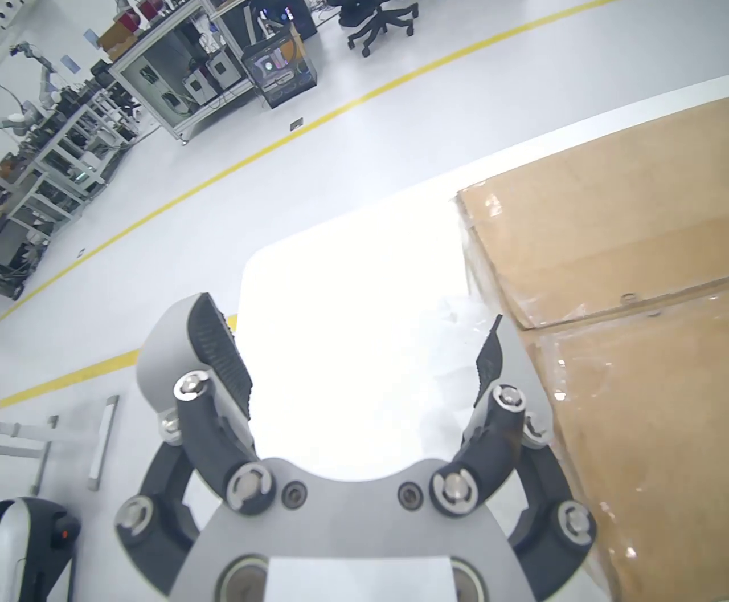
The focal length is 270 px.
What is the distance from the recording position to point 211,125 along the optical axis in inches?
112.56

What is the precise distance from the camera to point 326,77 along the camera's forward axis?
2.29 metres

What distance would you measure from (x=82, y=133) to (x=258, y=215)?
4524 mm

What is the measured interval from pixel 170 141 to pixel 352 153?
117.07 inches

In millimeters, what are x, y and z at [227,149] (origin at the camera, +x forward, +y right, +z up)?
(2420, -1157, 1415)

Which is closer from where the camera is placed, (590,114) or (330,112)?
(590,114)

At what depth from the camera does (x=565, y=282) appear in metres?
0.15

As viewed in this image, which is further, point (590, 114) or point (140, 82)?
point (140, 82)

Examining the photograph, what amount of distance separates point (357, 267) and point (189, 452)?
14.92 inches

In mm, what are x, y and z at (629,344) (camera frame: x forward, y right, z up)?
(126, 136, -19)

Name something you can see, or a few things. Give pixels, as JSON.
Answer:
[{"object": "crumpled clear tape", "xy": [450, 318]}]

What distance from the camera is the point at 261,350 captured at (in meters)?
0.44

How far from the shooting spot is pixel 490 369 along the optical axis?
0.10 m

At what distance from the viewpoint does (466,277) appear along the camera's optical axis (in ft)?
1.16

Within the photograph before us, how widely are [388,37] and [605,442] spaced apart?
3136 mm

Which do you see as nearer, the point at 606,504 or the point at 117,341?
the point at 606,504

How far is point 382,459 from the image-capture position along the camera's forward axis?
29.8 centimetres

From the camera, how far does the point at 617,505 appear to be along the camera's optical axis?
104 mm
